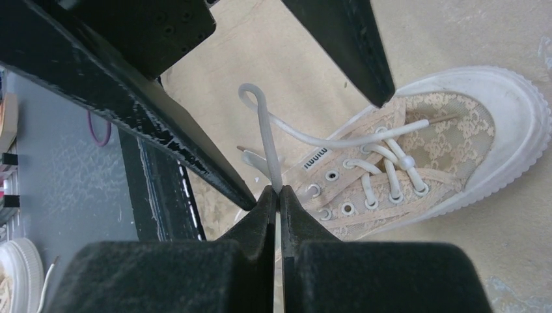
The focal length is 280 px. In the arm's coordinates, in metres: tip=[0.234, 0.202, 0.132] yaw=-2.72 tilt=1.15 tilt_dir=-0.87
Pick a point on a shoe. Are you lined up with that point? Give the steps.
Shoe: at (449, 140)
Going straight down, the gripper lands at: (318, 194)
Error right in the picture ≈ 0.080 m
Error up in the picture ≈ 0.034 m
Picture right, in the arm's axes = (cos(yaw), sin(yaw)) = (cos(-2.72), sin(-2.72)) = (-0.912, -0.409)
Picture up, in the arm's axes = (-sin(yaw), cos(yaw)) = (0.409, -0.912)
Move = error right × picture right + error up × picture up = 0.080 × (-0.912, -0.409) + 0.034 × (0.409, -0.912) = (-0.059, -0.064) m
Goal = tip + move = (0.234, 0.202) + (-0.059, -0.064) = (0.175, 0.138) m
Length of the move = √((-0.059)² + (-0.064)²) = 0.087 m
Lined up (within 0.02 m)? 0.087 ≥ 0.02, so no
